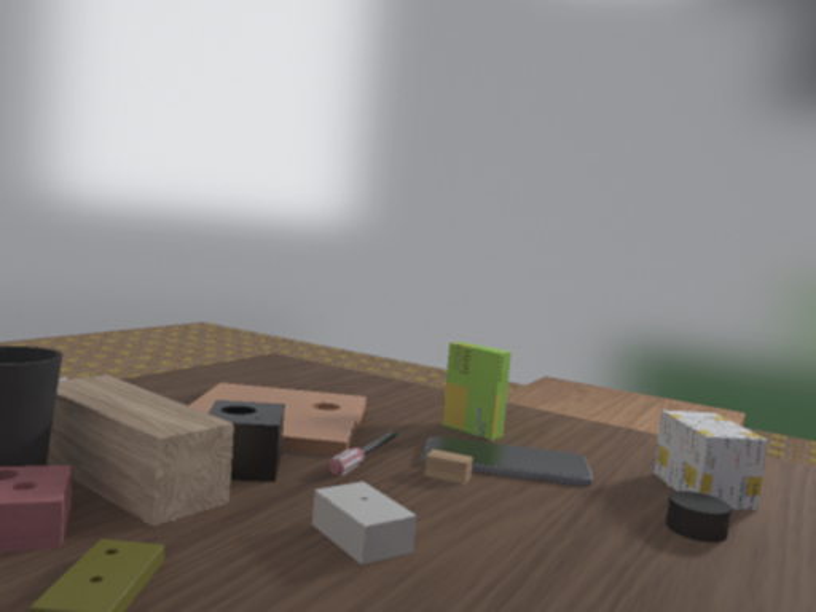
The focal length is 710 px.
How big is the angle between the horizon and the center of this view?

6°

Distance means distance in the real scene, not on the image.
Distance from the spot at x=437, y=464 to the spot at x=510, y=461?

0.08 meters

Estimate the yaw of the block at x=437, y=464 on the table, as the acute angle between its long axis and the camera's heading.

70°

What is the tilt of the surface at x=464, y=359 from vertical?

0°

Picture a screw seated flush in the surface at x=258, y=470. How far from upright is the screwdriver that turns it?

90°

